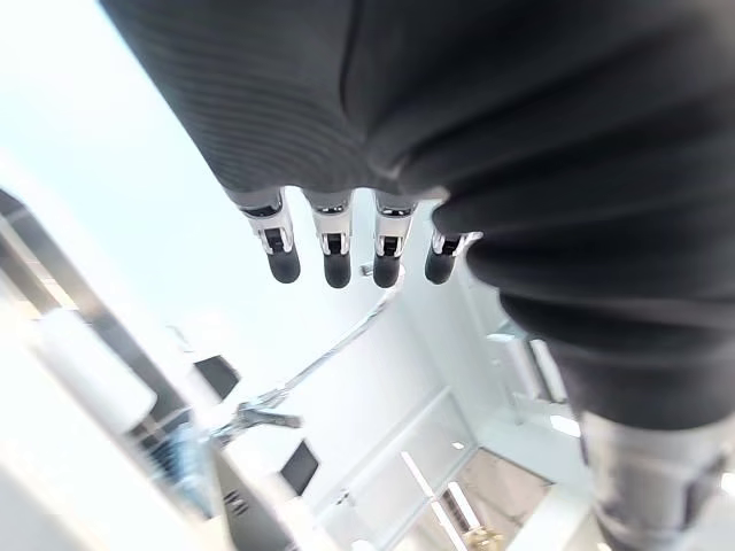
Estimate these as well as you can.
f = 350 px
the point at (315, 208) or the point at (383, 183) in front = point at (383, 183)
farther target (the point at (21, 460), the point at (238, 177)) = point at (21, 460)
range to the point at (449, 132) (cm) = 6.0
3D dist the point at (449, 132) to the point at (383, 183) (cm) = 4.0
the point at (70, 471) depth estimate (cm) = 15.4
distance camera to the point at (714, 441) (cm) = 7.6
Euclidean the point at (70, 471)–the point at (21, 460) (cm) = 3.2
